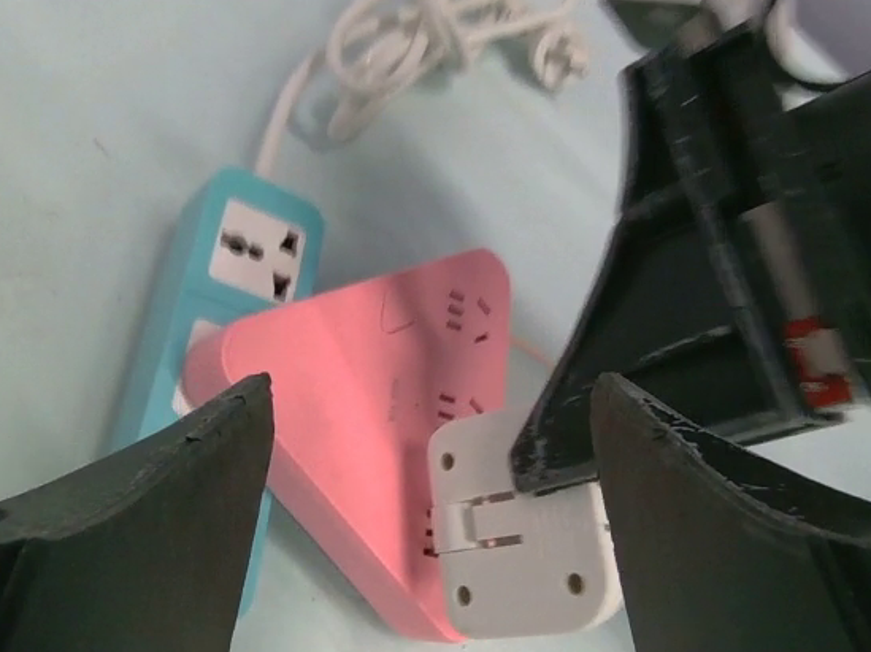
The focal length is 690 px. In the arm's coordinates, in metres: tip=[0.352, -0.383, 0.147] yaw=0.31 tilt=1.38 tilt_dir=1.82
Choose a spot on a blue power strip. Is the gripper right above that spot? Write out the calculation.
Blue power strip: pixel (243, 257)
Going straight down, the gripper lands at: (358, 485)
Error right in the picture ≈ -0.047 m
Error up in the picture ≈ 0.084 m
Picture right, in the arm's axes = (cos(yaw), sin(yaw)) = (cos(0.31), sin(0.31)) = (0.952, 0.305)
Picture up, in the arm's axes = (-sin(yaw), cos(yaw)) = (-0.305, 0.952)
Move = error right × picture right + error up × picture up = -0.047 × (0.952, 0.305) + 0.084 × (-0.305, 0.952) = (-0.070, 0.066) m
New position = tip + move = (0.352, -0.383) + (-0.070, 0.066) = (0.282, -0.317) m
Distance to move = √((-0.070)² + 0.066²) = 0.096 m
Lined up (within 0.02 m)? 0.096 ≥ 0.02, so no
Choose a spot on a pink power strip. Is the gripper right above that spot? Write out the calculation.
Pink power strip: pixel (379, 354)
Going straight down, the gripper lands at: (358, 485)
Error right in the picture ≈ 0.005 m
Error up in the picture ≈ 0.046 m
Picture right, in the arm's axes = (cos(yaw), sin(yaw)) = (cos(0.31), sin(0.31)) = (0.952, 0.305)
Picture up, in the arm's axes = (-sin(yaw), cos(yaw)) = (-0.305, 0.952)
Move = error right × picture right + error up × picture up = 0.005 × (0.952, 0.305) + 0.046 × (-0.305, 0.952) = (-0.009, 0.045) m
New position = tip + move = (0.352, -0.383) + (-0.009, 0.045) = (0.343, -0.338) m
Distance to move = √((-0.009)² + 0.045²) = 0.046 m
Lined up (within 0.02 m)? 0.046 ≥ 0.02, so no
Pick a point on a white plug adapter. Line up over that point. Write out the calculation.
White plug adapter: pixel (524, 552)
Going straight down, the gripper lands at: (358, 485)
Error right in the picture ≈ 0.044 m
Error up in the picture ≈ -0.024 m
Picture right, in the arm's axes = (cos(yaw), sin(yaw)) = (cos(0.31), sin(0.31)) = (0.952, 0.305)
Picture up, in the arm's axes = (-sin(yaw), cos(yaw)) = (-0.305, 0.952)
Move = error right × picture right + error up × picture up = 0.044 × (0.952, 0.305) + (-0.024) × (-0.305, 0.952) = (0.049, -0.009) m
New position = tip + move = (0.352, -0.383) + (0.049, -0.009) = (0.401, -0.392) m
Distance to move = √(0.049² + (-0.009)²) = 0.050 m
Lined up before the move (within 0.02 m)? 0.050 ≥ 0.02, so no
